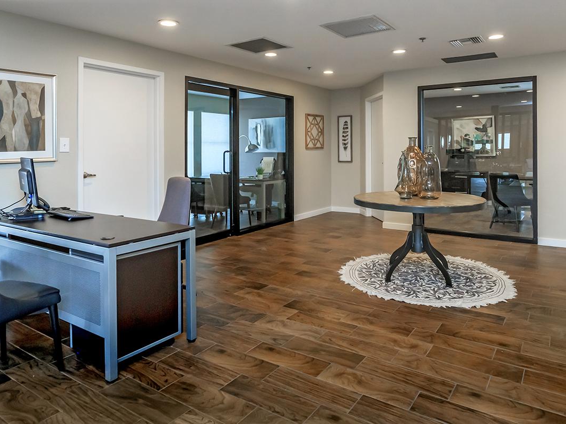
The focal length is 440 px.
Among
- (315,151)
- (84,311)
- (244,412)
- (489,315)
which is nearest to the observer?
(244,412)

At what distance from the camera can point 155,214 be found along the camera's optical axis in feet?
16.7

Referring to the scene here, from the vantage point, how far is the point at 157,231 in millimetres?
2496

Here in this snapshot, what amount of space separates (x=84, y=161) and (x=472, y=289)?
12.6ft

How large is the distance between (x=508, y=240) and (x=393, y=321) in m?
3.58

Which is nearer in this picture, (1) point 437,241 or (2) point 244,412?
(2) point 244,412

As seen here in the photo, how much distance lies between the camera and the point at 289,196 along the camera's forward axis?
7.45 m

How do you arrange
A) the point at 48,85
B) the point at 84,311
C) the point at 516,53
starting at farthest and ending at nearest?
the point at 516,53, the point at 48,85, the point at 84,311

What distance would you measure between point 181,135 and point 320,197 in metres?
3.72

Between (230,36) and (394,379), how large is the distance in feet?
12.1

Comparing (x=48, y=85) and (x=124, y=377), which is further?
(x=48, y=85)

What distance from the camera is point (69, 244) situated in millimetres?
2360

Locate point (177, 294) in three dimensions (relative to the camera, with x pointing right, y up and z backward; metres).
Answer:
(-0.65, -0.51, -2.67)

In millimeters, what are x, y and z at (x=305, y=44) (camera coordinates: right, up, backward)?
(249, 1881, -4884)

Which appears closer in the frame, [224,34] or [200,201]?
[224,34]

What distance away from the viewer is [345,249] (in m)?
5.34

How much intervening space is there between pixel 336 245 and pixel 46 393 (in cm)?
392

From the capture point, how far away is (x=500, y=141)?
5778 millimetres

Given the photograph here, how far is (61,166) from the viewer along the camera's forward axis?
4076 mm

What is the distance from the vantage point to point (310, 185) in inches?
317

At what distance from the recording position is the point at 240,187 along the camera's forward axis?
6.35 meters

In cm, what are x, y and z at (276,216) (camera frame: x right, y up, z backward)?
(-11, -8, -725)

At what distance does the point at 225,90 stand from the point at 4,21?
110 inches
